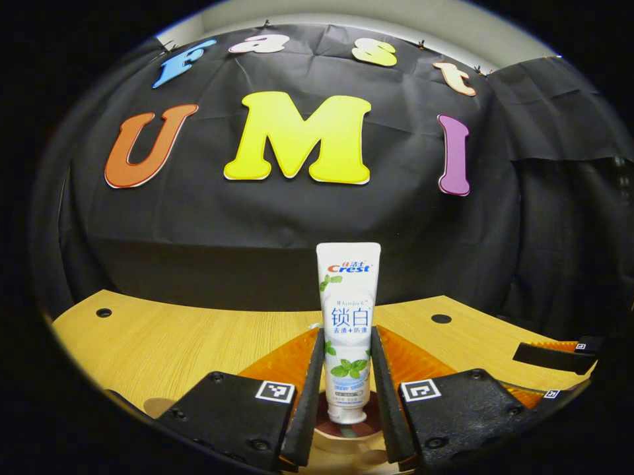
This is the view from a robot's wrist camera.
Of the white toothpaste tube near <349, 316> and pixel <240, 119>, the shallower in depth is the white toothpaste tube near <349, 316>.
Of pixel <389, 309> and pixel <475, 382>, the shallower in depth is pixel <475, 382>.
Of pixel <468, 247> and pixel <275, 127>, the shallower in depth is pixel <275, 127>.
